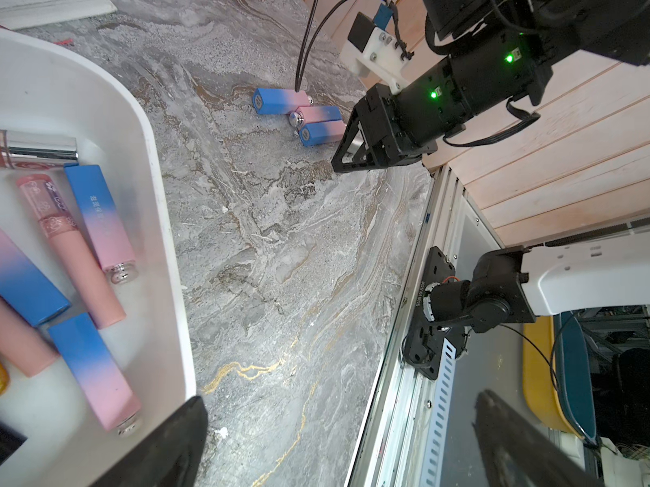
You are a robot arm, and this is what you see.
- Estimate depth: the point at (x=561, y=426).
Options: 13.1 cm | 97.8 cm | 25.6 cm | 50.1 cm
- 50.1 cm
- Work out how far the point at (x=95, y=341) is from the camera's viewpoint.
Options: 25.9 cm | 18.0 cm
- 18.0 cm
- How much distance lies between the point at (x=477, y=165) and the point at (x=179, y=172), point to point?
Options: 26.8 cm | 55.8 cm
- 55.8 cm
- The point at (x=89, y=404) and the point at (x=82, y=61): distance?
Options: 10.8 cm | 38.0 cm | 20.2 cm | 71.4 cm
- 20.2 cm
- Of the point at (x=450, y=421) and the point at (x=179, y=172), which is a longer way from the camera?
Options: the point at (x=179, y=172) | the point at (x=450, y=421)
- the point at (x=450, y=421)
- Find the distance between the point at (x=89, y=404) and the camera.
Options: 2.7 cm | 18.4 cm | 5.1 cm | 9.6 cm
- 18.4 cm
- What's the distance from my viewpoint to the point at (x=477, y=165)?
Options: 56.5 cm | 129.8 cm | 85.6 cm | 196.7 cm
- 56.5 cm
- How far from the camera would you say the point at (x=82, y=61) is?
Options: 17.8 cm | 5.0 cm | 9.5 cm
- 17.8 cm
